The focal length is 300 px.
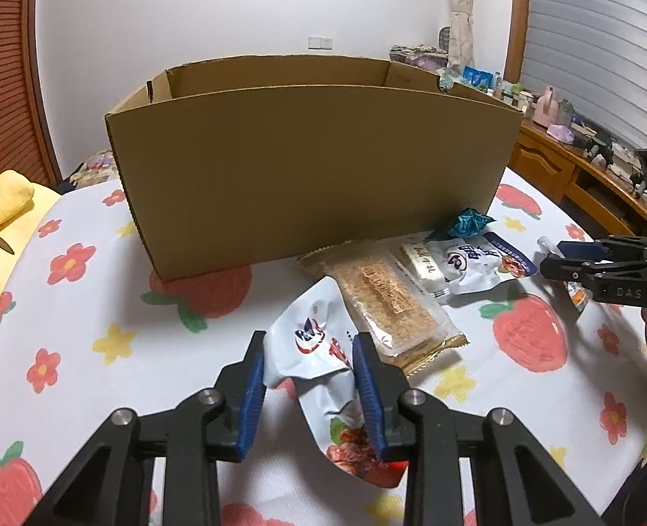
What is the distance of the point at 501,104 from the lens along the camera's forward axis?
0.21 metres

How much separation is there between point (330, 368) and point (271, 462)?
62 mm

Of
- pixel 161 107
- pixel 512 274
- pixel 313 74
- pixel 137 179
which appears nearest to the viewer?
pixel 161 107

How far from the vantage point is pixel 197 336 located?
162mm

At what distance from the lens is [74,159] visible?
1.45 metres

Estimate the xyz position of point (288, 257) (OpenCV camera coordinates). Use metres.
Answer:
(-0.026, -0.004, 0.215)

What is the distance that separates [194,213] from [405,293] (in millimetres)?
133

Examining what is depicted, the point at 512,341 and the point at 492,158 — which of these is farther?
the point at 492,158

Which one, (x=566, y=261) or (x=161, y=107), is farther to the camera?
(x=566, y=261)

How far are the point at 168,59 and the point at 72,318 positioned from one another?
192.7 cm

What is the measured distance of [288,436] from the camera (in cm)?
12.5

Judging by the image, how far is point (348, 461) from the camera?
0.09m

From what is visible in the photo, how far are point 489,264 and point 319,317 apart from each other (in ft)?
0.51

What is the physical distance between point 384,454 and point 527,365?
154 millimetres

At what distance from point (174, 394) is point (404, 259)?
172 millimetres

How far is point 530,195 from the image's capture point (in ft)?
1.12

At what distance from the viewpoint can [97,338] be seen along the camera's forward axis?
149mm

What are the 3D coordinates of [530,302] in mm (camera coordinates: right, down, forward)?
(169, 32, 198)

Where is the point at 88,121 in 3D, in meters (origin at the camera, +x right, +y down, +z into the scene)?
(-1.559, -0.949, 1.341)

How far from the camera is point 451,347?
0.502 feet

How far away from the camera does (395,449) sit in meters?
0.06

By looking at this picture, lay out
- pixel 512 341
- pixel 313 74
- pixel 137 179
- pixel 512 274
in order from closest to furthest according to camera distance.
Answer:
pixel 137 179 < pixel 512 341 < pixel 512 274 < pixel 313 74

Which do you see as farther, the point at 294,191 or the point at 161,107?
the point at 294,191
